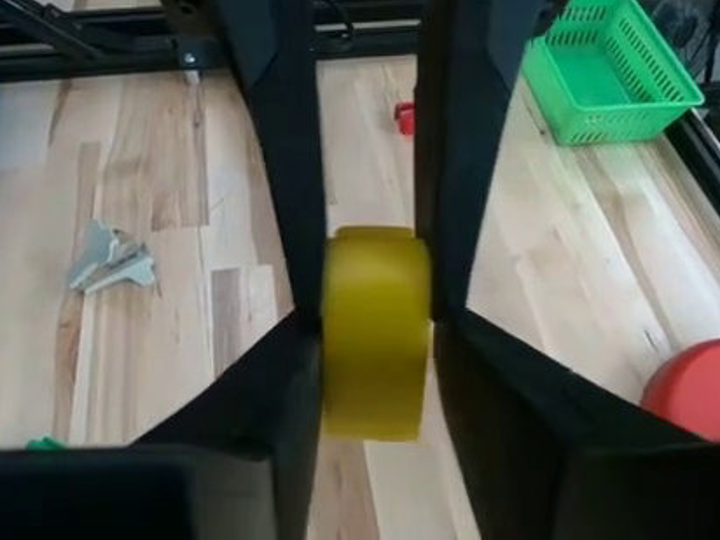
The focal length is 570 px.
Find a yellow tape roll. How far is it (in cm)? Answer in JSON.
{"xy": [374, 331], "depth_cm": 9.2}
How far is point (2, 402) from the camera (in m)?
0.350
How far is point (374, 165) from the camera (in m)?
0.475
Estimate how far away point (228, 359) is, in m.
0.373
